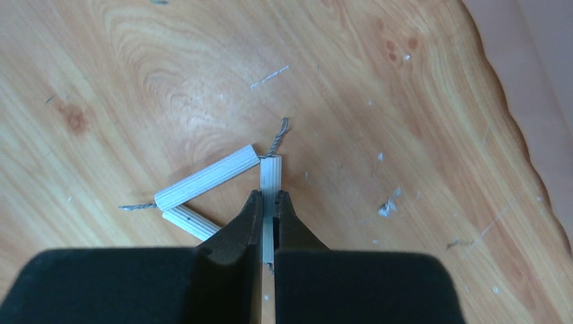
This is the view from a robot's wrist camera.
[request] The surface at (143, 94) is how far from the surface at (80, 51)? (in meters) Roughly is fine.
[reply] I get 0.04 m.
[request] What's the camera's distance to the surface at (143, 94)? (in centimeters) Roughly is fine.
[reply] Roughly 15 cm.
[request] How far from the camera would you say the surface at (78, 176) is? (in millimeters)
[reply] That's 157 mm.
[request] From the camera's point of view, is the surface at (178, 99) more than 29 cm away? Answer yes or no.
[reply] no
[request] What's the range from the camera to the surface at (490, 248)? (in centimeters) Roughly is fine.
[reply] 16 cm.
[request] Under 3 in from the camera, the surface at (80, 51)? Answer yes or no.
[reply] no
